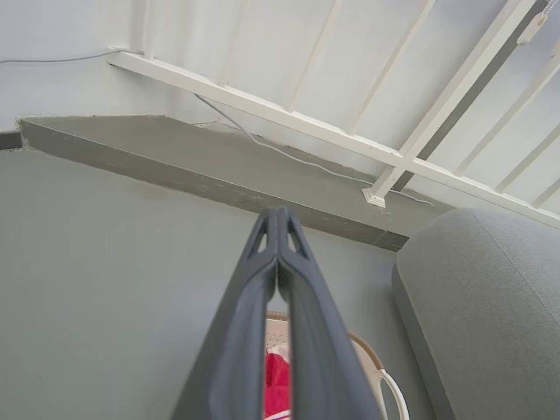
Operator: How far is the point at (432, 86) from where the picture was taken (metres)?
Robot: 0.930m from the camera.
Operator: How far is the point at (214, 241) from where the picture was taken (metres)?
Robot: 0.675m from the camera.
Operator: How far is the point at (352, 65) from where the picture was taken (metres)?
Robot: 0.882m from the camera.
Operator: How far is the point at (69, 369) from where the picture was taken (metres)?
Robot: 0.396m from the camera.
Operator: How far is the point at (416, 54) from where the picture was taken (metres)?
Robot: 0.864m from the camera.
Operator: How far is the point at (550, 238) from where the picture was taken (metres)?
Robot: 0.554m from the camera.
